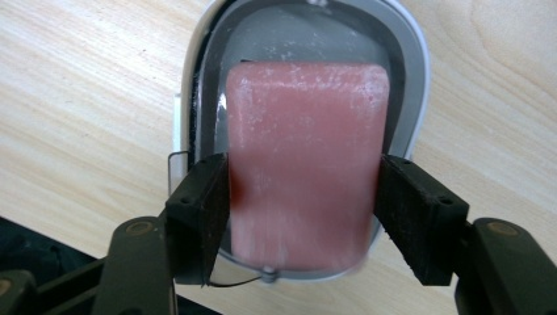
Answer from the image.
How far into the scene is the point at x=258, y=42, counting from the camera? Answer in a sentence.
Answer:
The point at x=258, y=42 lies at roughly 12.3 centimeters from the camera.
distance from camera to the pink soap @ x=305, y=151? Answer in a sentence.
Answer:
The distance between the lens and the pink soap @ x=305, y=151 is 9.8 centimeters.
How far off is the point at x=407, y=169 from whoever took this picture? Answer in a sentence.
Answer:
Looking through the camera, the point at x=407, y=169 is about 8.9 centimeters away.
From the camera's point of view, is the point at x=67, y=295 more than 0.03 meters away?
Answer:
Yep
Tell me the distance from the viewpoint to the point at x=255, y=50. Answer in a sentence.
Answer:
The camera sees the point at x=255, y=50 at a depth of 12.4 centimeters.
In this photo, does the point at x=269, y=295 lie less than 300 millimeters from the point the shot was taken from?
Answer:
Yep
